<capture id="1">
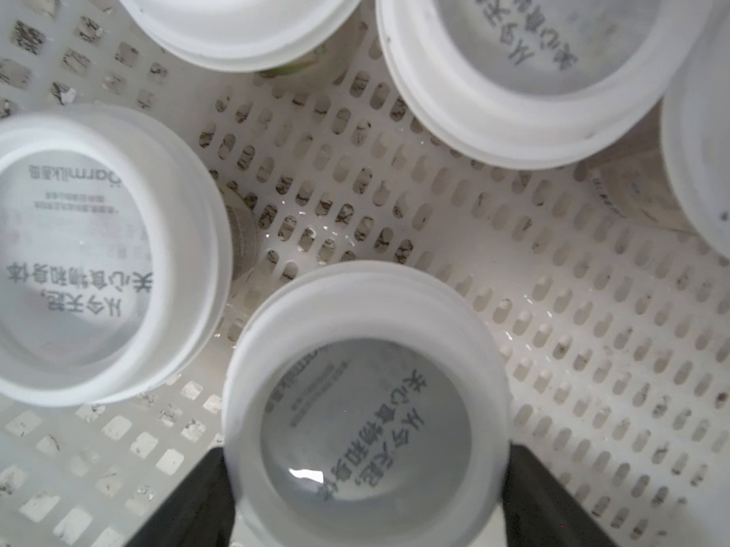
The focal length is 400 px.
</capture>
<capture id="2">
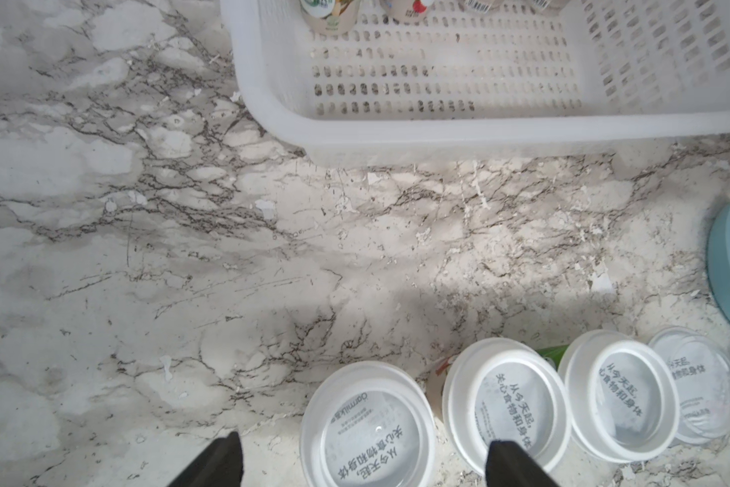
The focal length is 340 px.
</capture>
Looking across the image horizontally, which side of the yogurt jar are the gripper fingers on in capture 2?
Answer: left
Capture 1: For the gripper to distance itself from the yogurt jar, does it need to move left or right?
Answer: right
